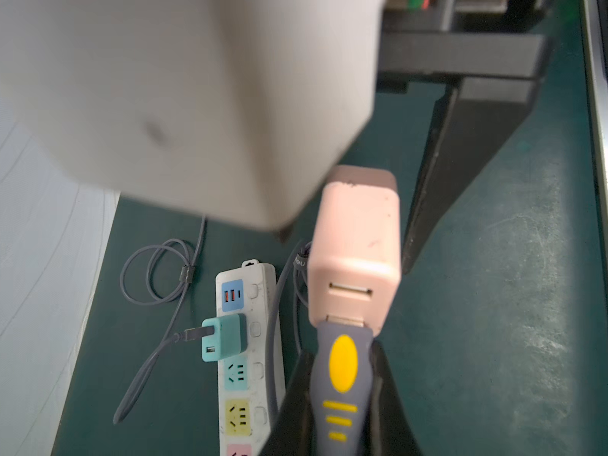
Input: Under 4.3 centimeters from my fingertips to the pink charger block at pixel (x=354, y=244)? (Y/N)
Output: N
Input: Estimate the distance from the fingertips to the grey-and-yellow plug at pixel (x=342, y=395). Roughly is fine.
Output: 0.03 meters
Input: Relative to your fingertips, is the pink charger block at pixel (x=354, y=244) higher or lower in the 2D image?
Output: higher
